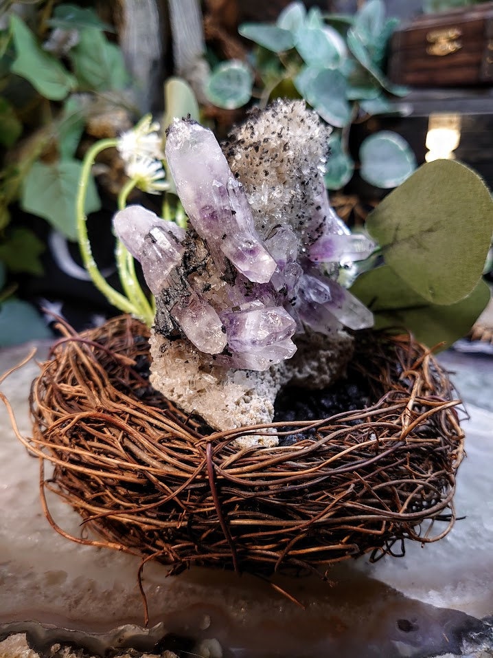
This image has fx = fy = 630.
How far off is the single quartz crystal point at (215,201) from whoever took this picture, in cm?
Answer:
roughly 13.2 cm
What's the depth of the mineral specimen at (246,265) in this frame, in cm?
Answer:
roughly 13.3 cm
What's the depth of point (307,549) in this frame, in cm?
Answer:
roughly 13.3 cm
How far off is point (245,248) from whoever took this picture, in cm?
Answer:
roughly 13.4 cm
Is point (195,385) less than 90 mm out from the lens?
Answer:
no
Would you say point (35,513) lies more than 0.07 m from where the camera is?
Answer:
yes
